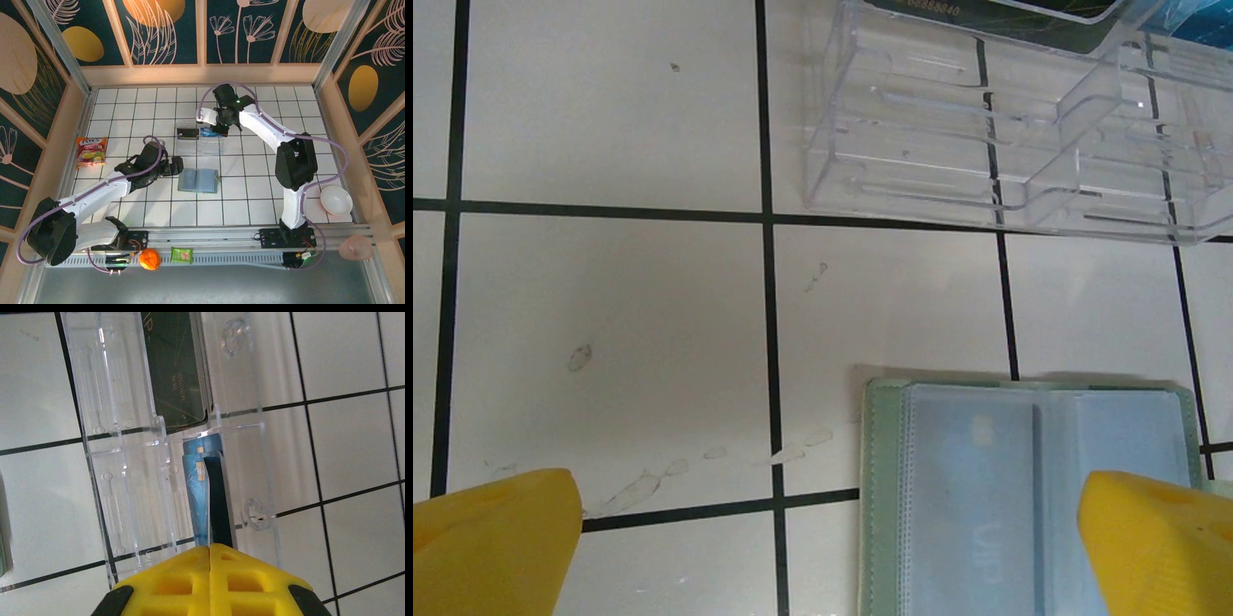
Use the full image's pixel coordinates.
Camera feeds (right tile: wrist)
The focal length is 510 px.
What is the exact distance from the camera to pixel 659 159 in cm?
17.7

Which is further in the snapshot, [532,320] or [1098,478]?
[532,320]

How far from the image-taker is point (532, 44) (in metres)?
0.170

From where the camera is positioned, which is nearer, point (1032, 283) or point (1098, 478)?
point (1098, 478)

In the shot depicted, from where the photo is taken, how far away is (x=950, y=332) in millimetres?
200

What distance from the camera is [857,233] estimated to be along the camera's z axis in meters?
0.195

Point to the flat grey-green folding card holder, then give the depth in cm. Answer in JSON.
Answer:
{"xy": [1028, 501], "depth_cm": 18.9}

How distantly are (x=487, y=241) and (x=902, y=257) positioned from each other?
143mm

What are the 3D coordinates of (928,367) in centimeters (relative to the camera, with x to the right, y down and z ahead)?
(4.1, 2.2, 19.5)

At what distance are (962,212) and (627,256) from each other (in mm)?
131

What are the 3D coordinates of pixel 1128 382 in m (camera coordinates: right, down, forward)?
(0.136, 0.031, 0.222)

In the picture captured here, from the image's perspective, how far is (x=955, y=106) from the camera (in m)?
0.213

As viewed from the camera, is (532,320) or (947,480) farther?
(947,480)

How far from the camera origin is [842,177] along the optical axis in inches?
7.73

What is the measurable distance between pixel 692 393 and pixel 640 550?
0.050 m

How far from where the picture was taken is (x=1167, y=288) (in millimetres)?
237

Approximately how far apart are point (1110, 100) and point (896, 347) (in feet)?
0.378

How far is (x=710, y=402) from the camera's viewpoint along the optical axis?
0.557 ft
